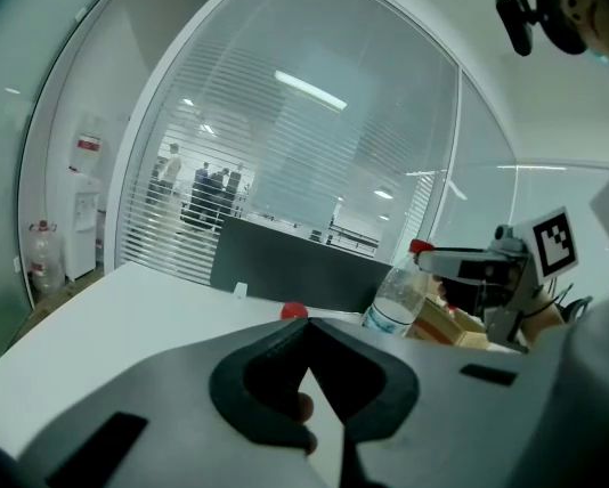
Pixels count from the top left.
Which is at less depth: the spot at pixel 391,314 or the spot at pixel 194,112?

the spot at pixel 391,314

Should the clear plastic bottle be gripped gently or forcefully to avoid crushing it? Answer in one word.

Gently

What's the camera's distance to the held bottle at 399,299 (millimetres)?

about 190 millimeters

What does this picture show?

A fisheye view over a robot gripper's dark fingers shows a white table with a clear plastic bottle held by another gripper, in a room with a glass wall and blinds.

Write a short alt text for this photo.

Two grippers at a white table in a glass-walled office.

